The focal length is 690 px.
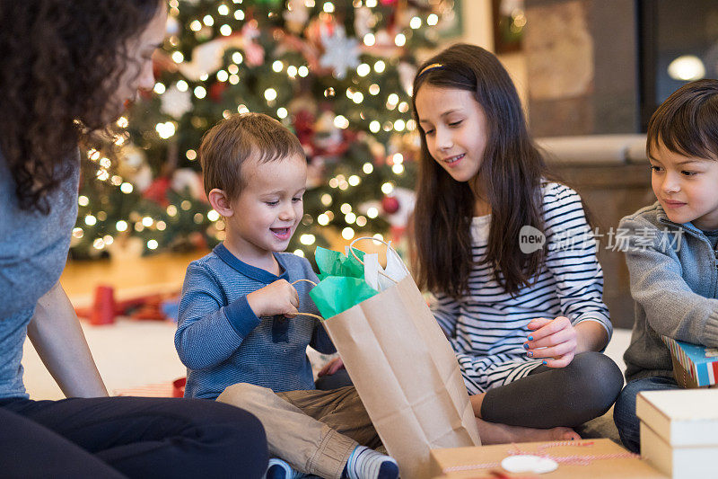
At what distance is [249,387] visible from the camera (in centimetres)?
116

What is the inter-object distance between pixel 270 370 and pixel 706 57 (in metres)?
2.22

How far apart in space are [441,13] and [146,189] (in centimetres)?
149

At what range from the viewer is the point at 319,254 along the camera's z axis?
4.00ft

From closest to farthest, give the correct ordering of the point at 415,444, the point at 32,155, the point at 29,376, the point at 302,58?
the point at 32,155
the point at 415,444
the point at 29,376
the point at 302,58

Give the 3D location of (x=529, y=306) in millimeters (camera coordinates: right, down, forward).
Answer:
(345, 136, 1400)

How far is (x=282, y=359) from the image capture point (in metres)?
1.29

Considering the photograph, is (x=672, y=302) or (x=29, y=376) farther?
(x=29, y=376)

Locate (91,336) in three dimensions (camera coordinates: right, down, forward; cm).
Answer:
(-93, 34, 241)

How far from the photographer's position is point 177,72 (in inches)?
104

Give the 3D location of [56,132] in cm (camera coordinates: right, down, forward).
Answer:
(-38, -14, 88)

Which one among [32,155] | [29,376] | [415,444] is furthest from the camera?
[29,376]

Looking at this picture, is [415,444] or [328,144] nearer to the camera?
[415,444]

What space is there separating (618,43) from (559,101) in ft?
1.07

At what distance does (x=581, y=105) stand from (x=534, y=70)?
26cm

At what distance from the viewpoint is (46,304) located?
1184 mm

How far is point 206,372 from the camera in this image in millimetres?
1239

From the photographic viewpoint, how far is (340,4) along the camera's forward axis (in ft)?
8.82

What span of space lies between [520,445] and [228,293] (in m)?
0.57

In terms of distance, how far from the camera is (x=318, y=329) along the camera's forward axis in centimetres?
135

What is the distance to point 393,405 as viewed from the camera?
1036 mm

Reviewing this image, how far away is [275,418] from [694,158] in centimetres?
85

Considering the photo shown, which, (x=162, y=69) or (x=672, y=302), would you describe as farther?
(x=162, y=69)
